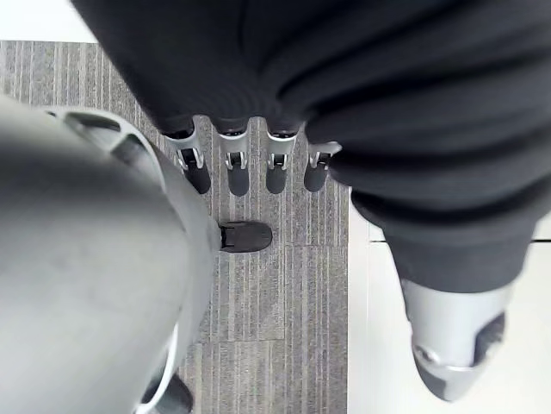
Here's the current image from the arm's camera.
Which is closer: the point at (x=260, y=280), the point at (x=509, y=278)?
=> point at (x=509, y=278)
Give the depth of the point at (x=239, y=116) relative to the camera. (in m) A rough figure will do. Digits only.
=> 0.09
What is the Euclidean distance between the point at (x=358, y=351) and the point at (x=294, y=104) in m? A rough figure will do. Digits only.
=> 0.62
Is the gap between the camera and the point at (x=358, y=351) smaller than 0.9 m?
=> yes
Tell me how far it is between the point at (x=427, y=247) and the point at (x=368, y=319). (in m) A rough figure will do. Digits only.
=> 0.55
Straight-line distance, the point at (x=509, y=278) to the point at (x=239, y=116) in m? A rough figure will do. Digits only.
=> 0.10
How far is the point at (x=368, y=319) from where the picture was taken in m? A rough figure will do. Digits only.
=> 0.56
